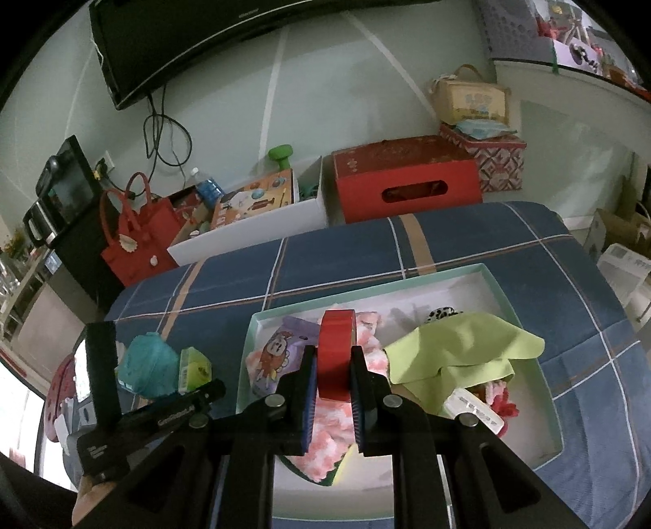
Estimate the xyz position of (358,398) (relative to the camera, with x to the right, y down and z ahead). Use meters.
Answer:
(0.010, 0.041, 0.084)

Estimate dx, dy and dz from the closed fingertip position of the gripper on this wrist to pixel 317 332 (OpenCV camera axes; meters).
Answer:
(-0.010, -0.001, 0.063)

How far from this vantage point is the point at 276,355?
0.19 m

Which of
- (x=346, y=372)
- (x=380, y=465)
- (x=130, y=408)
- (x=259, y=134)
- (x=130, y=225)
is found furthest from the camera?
(x=259, y=134)

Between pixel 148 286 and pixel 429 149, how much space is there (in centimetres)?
78.4

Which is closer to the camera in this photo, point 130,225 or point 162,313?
point 162,313

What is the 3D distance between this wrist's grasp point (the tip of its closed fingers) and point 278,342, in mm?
84

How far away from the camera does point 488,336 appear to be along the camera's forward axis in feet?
0.59

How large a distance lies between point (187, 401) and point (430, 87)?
0.85 m

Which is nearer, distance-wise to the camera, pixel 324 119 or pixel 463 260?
pixel 463 260

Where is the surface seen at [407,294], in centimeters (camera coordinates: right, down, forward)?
(9.2, 0.8, 28.8)

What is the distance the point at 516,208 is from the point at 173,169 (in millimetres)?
981

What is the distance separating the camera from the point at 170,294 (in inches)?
17.96

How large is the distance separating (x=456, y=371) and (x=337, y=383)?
120mm

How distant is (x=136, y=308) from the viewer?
46.4 cm

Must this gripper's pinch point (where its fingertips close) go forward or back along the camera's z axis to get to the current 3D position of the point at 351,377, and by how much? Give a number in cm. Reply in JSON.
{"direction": "back", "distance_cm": 2.3}

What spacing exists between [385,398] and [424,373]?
14.5 centimetres

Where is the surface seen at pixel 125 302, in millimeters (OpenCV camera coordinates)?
(-545, 42, 503)

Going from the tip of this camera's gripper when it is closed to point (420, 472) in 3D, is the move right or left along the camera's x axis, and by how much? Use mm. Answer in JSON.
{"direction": "right", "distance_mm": 22}

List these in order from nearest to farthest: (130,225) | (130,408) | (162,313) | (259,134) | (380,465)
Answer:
(380,465), (130,408), (162,313), (130,225), (259,134)

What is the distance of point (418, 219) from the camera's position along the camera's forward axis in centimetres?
40.4

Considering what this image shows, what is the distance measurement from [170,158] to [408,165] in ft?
2.46

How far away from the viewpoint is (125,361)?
0.23 metres

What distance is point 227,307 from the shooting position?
37.9cm

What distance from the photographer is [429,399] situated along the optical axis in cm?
19.1

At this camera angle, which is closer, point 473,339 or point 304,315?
point 473,339

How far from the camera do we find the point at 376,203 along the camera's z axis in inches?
20.11
